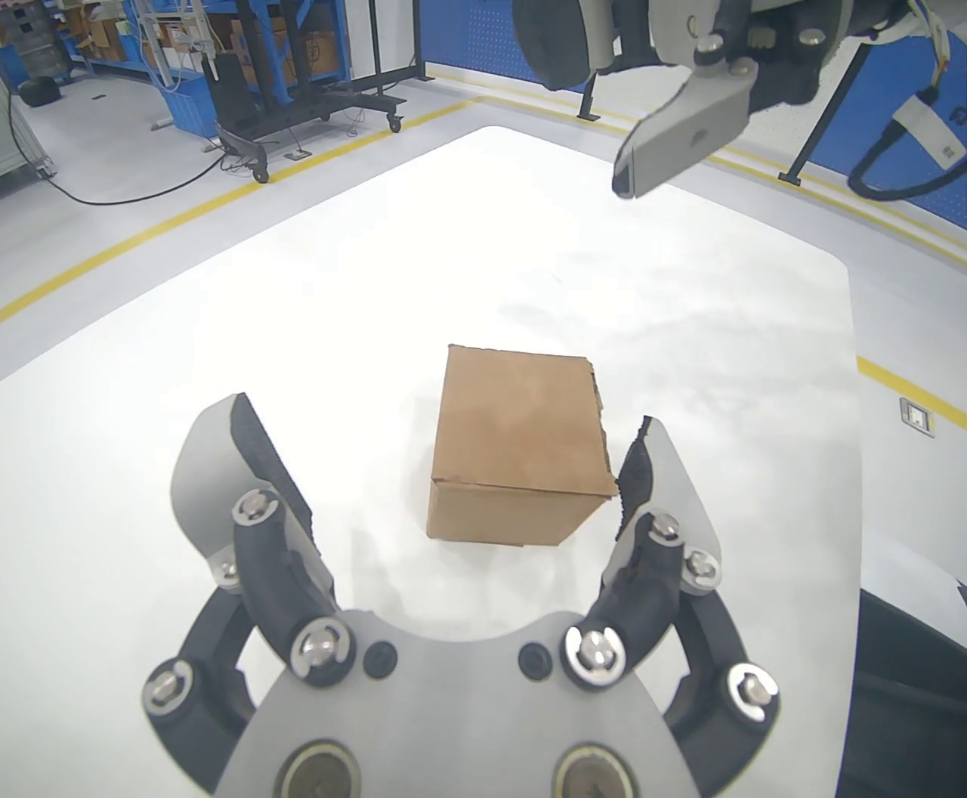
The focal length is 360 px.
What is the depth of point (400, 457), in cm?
24.3
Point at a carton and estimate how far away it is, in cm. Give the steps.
Position in the image: (521, 446)
Endpoints: (435, 441), (608, 458)
Size in the image = sqrt((608 - 435)^2 + (458 - 441)^2) = 174 px
True size: about 7.8 cm
Depth = focal length * true size / size in the image = 360 * 7.8 / 174 = 16.1 cm
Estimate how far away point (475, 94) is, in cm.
289.9
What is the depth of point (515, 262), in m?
0.387
